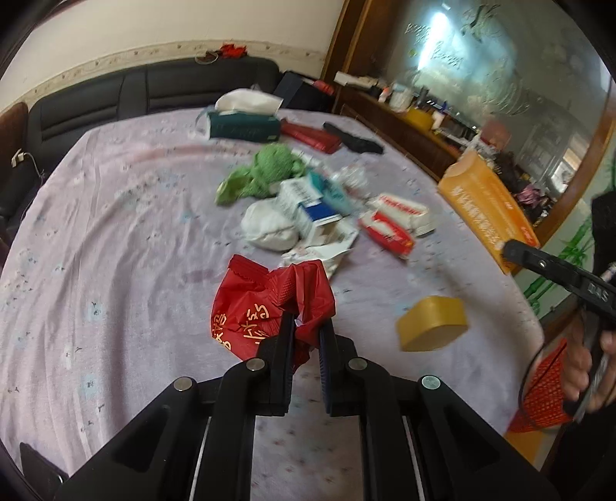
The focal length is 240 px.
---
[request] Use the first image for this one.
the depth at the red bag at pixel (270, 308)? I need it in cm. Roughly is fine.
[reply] roughly 11 centimeters
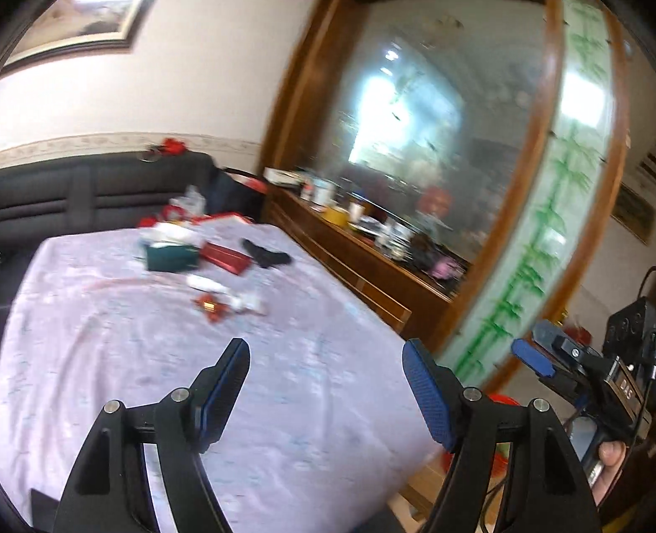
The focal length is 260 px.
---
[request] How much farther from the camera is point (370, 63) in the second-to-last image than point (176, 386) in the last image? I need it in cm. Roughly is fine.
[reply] 65 centimeters
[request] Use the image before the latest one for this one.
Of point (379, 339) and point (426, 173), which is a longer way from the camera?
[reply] point (426, 173)
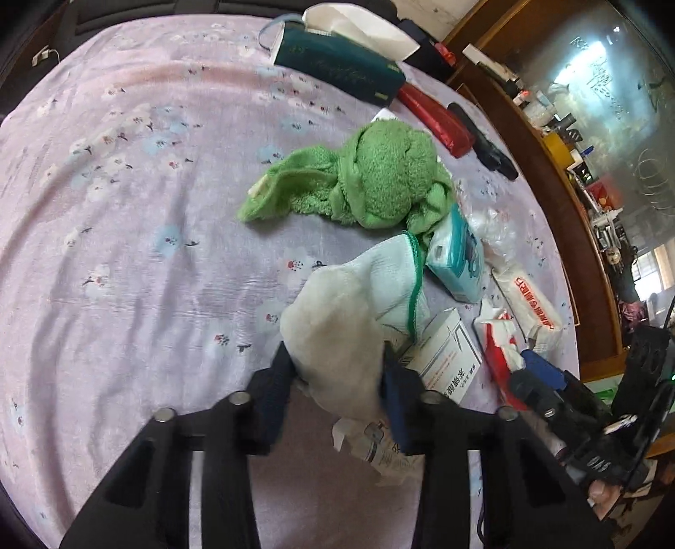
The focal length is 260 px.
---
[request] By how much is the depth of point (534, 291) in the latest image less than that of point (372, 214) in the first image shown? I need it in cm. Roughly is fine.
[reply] 12 centimeters
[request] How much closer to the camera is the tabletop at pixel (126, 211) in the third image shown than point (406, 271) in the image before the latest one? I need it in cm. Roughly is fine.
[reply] 68 centimeters
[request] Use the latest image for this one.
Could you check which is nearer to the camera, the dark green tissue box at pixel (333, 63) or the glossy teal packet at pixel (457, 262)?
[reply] the glossy teal packet
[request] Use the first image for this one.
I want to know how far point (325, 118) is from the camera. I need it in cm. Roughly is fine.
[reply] roughly 66 centimeters
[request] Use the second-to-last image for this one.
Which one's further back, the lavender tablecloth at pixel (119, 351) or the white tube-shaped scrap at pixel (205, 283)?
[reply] the white tube-shaped scrap
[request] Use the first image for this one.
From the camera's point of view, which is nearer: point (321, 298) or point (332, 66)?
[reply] point (321, 298)
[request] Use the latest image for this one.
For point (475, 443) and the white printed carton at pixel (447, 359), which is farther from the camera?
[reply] the white printed carton at pixel (447, 359)
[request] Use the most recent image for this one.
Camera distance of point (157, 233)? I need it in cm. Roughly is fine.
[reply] roughly 12 centimeters
